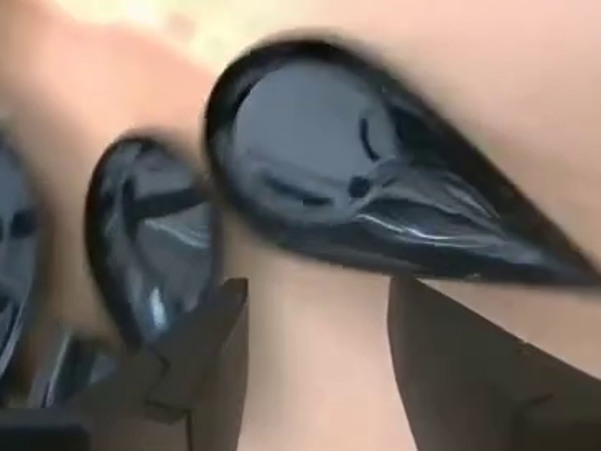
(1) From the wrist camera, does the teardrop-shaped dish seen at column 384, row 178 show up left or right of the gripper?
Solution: right
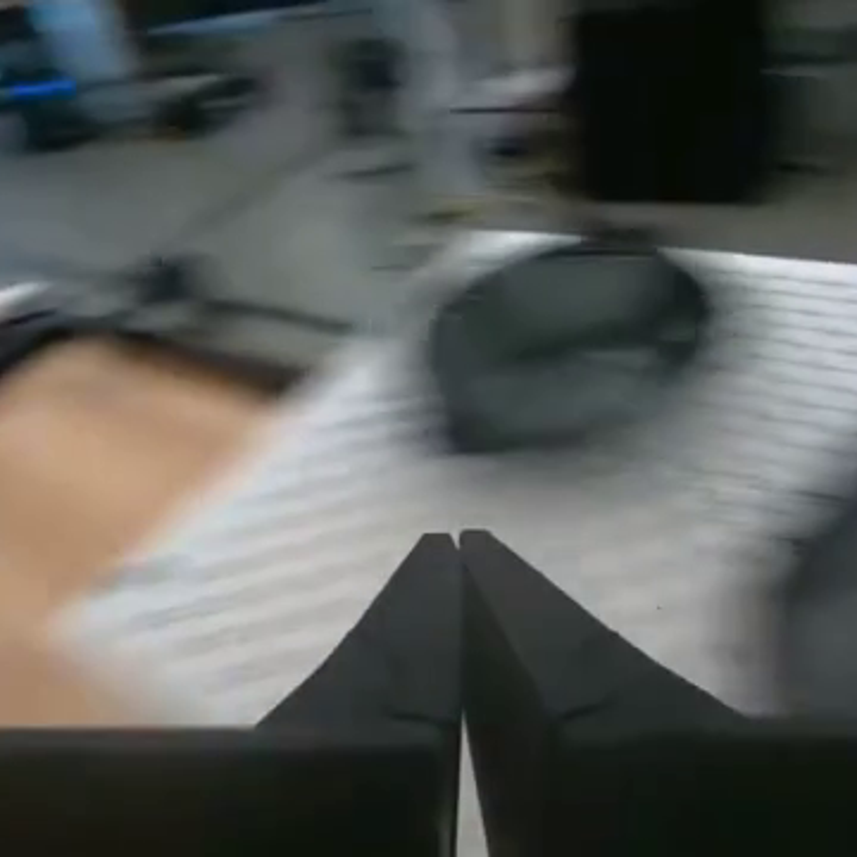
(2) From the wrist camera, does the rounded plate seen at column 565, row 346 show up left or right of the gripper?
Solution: right
